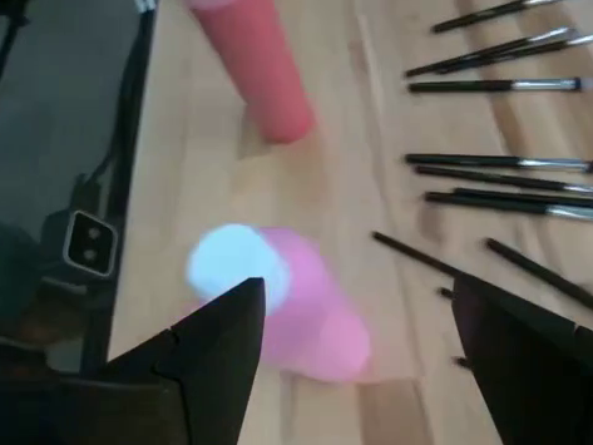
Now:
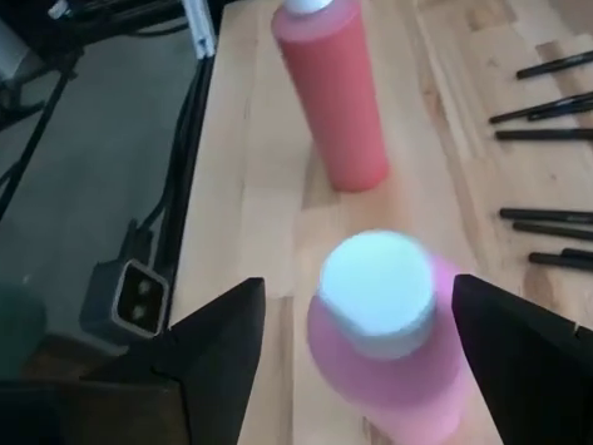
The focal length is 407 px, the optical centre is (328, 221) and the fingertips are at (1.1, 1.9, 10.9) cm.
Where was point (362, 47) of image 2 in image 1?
[272, 12]
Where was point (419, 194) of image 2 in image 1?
[339, 143]
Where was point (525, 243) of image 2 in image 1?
[424, 184]
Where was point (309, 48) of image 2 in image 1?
[220, 16]
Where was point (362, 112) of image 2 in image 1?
[278, 71]
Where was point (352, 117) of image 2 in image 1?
[269, 76]
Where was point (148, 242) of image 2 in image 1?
[97, 192]
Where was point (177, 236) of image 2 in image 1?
[125, 186]
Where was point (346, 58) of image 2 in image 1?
[255, 24]
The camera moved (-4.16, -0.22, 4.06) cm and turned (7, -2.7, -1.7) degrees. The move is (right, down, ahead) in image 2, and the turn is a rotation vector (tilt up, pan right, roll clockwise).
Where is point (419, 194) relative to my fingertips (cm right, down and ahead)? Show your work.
Match in image 1: (339, 143)
Lens distortion: small
With the camera's turn undone = (339, 143) rotated by (-7, 2.7, 1.7) degrees = (359, 194)
Shift in x = 359 - 419 = -60 px
Pixels from centre = 359 - 328 = 31 px
Depth = (focal length × move right - pixels from centre × move ahead) / shift = (407 × (-4.16) - 31 × 4.06) / (-60) = (-1693.12 - 125.86) / (-60) = -1818.98 / (-60) = 30.3 cm
Right of the camera = (x - centre x) × depth / focal length = (419 - 328) × 30.3 / 407 = 6.8 cm
Down from the camera = (y - centre y) × depth / focal length = (194 - 221) × 30.3 / 407 = -2.0 cm
From the fingertips = (right, down, depth) - fingertips = (6.8, -2.0, 30.3) - (1.1, 1.9, 10.9) = (5.7, -3.9, 19.4) cm
Between the fingers? no
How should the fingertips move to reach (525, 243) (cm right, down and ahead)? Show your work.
Match in image 1: (424, 184)
Lens distortion: small
With the camera's turn undone = (424, 184) rotated by (-7, 2.7, 1.7) degrees = (444, 237)
Shift in x = 444 - 525 = -81 px
Pixels from centre = 444 - 328 = 116 px
Depth = (focal length × move right - pixels from centre × move ahead) / shift = (407 × (-4.16) - 116 × 4.06) / (-81) = (-1693.12 - 470.96) / (-81) = -2164.08 / (-81) = 26.7 cm
Right of the camera = (x - centre x) × depth / focal length = (525 - 328) × 26.7 / 407 = 12.9 cm
Down from the camera = (y - centre y) × depth / focal length = (243 - 221) × 26.7 / 407 = 1.4 cm
From the fingertips = (right, down, depth) - fingertips = (12.9, 1.4, 26.7) - (1.1, 1.9, 10.9) = (11.8, -0.5, 15.8) cm
Between the fingers? no
